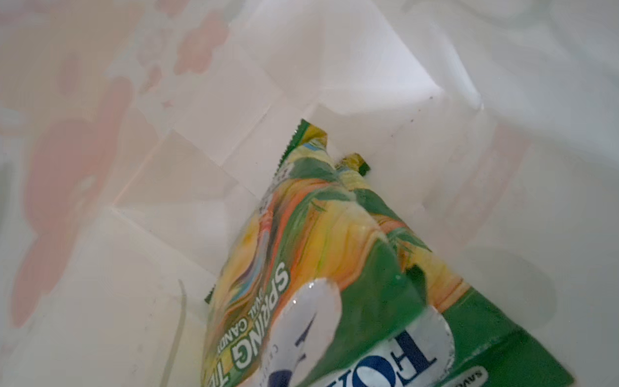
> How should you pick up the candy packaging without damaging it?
Pinch it gently
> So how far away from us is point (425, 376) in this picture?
129 millimeters
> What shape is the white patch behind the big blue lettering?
The white patch is a rounded oval.
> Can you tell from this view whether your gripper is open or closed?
No, it isn't visible
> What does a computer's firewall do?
It monitors network traffic and blocks connections that aren't allowed.
